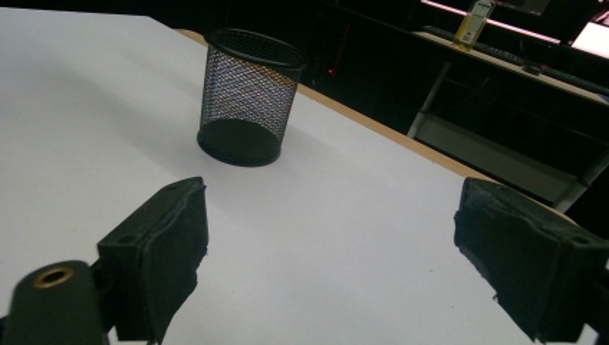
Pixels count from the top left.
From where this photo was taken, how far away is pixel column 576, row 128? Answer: 1.4 m
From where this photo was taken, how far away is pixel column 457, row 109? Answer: 1.6 m
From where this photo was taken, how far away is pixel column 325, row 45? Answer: 1.8 m
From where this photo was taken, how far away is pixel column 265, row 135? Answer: 0.3 m
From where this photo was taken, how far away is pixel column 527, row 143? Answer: 1.5 m
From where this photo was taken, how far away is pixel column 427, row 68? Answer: 1.6 m
